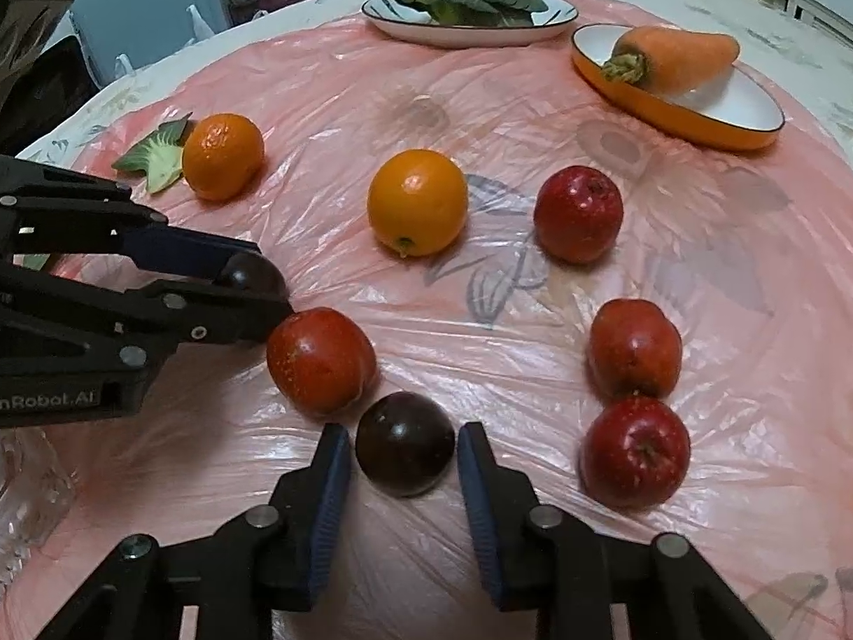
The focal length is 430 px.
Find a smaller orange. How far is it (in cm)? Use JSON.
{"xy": [222, 155], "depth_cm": 17.9}
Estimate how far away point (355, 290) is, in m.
0.15
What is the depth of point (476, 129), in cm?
19.9
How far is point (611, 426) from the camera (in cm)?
10.1
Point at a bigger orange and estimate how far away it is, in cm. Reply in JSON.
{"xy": [416, 195], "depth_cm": 14.7}
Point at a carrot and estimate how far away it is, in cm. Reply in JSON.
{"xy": [658, 59], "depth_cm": 18.6}
